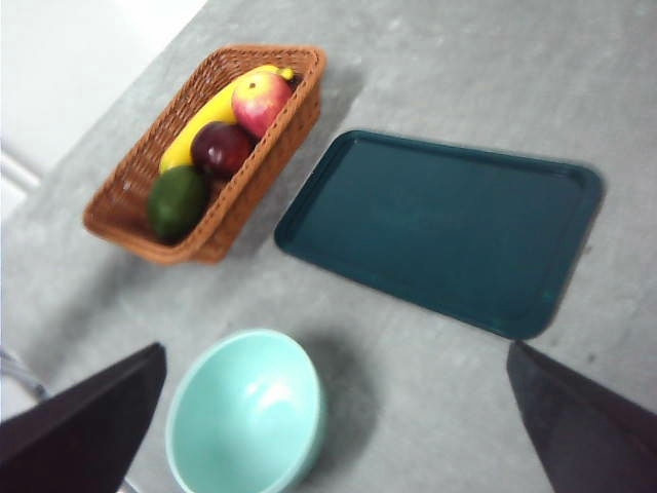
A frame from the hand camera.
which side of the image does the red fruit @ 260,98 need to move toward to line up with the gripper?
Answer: Right.
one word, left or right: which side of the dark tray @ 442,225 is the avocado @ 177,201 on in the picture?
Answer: Left.
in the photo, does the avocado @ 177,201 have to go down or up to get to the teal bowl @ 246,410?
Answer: Down.
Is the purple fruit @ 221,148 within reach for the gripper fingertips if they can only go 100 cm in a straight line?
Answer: Yes.
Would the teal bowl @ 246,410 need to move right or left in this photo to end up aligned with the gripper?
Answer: Right.
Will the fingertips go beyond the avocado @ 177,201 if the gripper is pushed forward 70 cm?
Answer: Yes.
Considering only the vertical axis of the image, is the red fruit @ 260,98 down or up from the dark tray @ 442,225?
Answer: Up.
